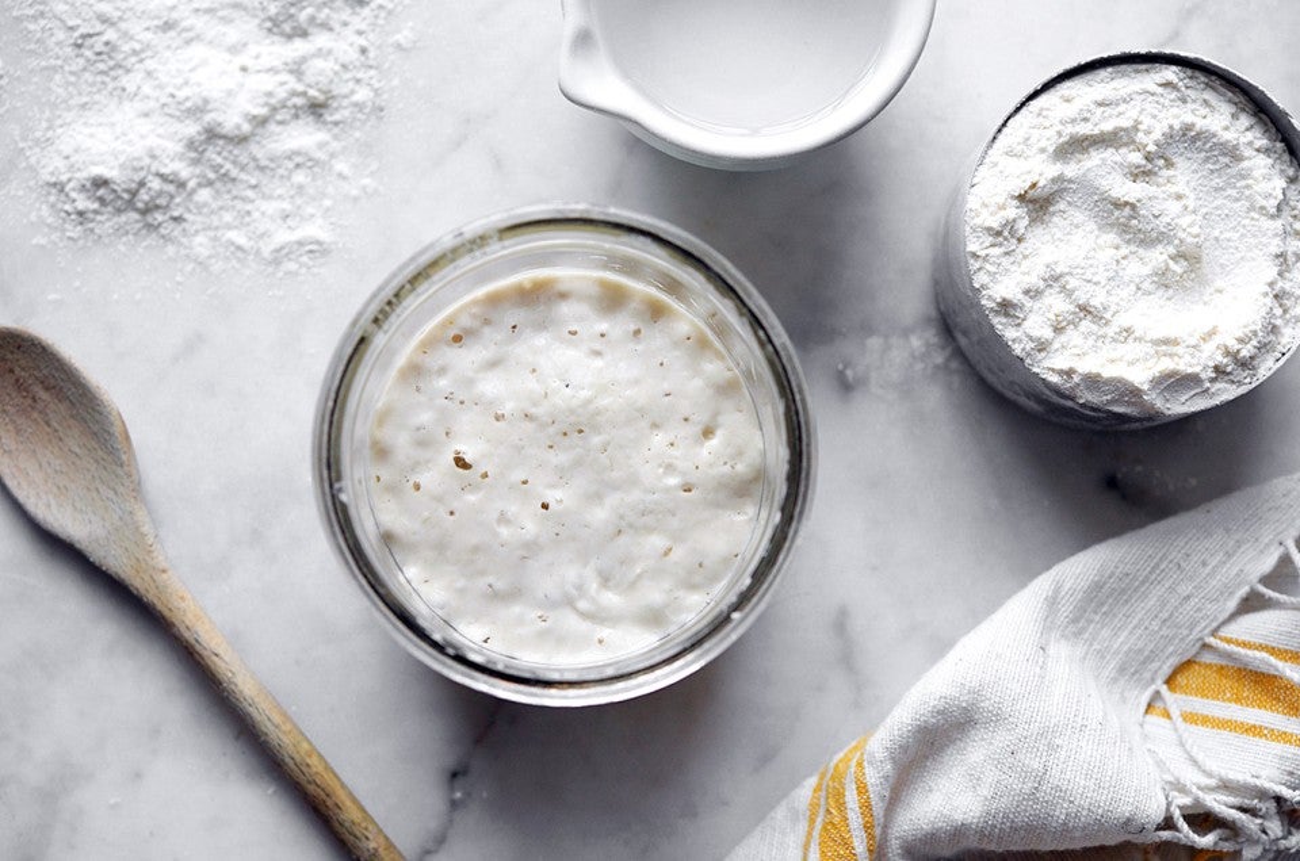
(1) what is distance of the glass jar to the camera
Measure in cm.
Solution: around 43.6 cm
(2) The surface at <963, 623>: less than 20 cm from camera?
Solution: no
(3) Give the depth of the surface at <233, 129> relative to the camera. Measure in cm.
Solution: around 45.9 cm
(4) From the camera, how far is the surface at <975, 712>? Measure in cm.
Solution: around 44.6 cm
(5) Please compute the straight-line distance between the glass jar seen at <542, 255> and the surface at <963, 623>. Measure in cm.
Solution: around 13.9 cm
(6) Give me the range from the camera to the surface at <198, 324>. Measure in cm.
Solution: around 46.6 cm
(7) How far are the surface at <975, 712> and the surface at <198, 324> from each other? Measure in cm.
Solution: around 21.1 cm
